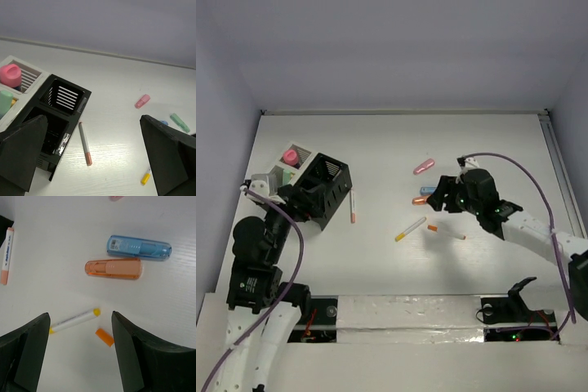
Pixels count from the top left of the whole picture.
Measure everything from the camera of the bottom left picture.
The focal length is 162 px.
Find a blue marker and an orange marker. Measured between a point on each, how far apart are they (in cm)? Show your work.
Blue marker: at (139, 247), depth ≈ 21.1 cm
Orange marker: at (114, 268), depth ≈ 22.7 cm
Gap across the image ≈ 4.0 cm
Depth gap = 22.7 − 21.1 = 1.6 cm
Distance = √(gap across the image² + depth gap²) = √(4.0² + 1.6²) = 4.3 cm
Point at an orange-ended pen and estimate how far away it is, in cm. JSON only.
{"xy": [104, 337], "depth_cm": 23.5}
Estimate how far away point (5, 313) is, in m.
0.353
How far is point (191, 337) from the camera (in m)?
0.192
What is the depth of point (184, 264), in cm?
19.8
